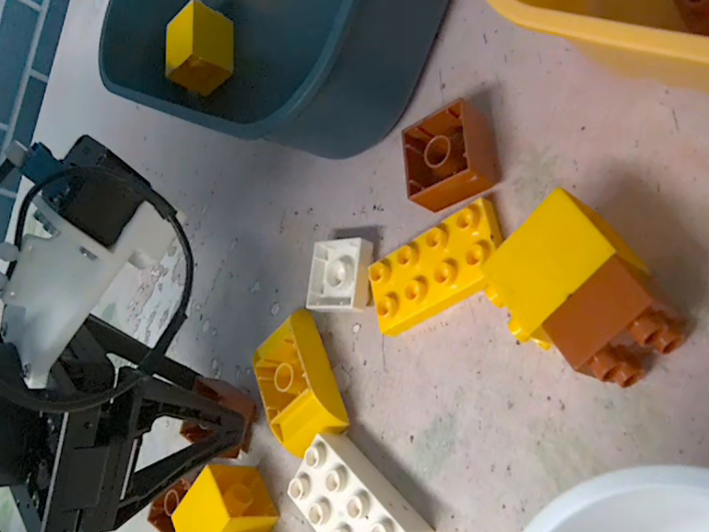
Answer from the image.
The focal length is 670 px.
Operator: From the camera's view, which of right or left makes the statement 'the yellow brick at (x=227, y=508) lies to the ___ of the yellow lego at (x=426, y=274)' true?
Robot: left
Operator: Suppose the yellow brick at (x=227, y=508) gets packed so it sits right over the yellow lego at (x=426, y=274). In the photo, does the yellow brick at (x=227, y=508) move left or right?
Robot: right
